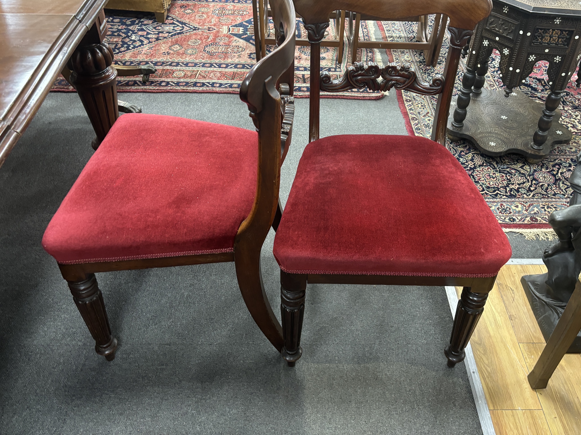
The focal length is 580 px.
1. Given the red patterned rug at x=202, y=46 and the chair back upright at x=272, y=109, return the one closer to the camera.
The chair back upright, by the look of it.
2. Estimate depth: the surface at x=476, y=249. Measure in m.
That's 1.130m.
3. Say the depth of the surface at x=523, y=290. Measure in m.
Roughly 1.578m from the viewpoint.
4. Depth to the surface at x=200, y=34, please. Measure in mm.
Its depth is about 2781mm.
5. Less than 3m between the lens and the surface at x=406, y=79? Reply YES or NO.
YES
